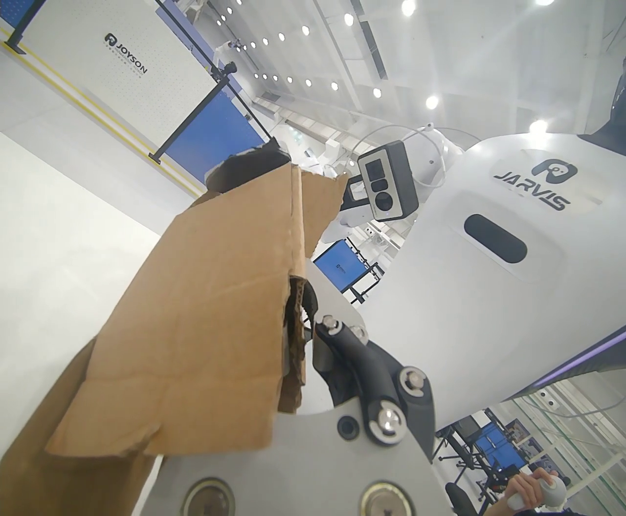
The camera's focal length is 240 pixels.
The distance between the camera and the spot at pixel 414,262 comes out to 12.4 inches.
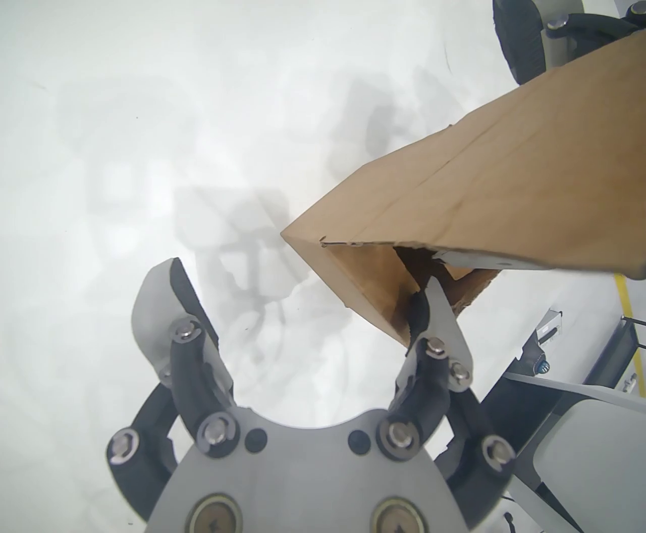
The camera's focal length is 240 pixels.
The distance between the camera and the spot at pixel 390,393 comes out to 8.8 inches.
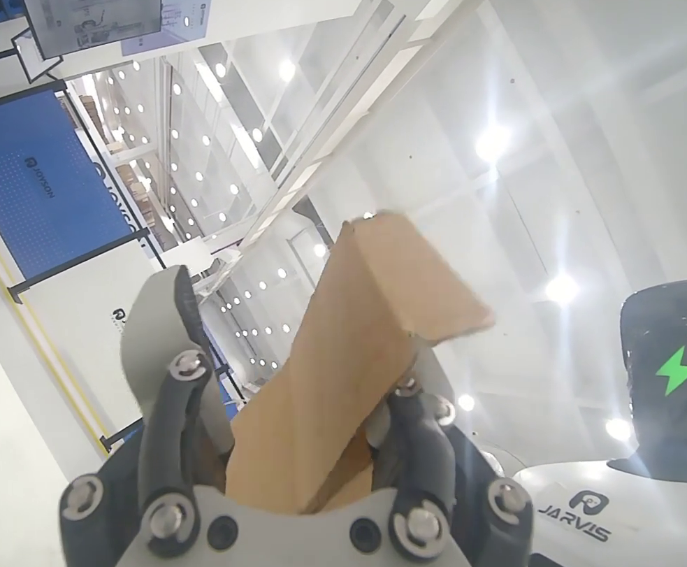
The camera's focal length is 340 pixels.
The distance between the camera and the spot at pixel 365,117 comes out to 201.0 inches.
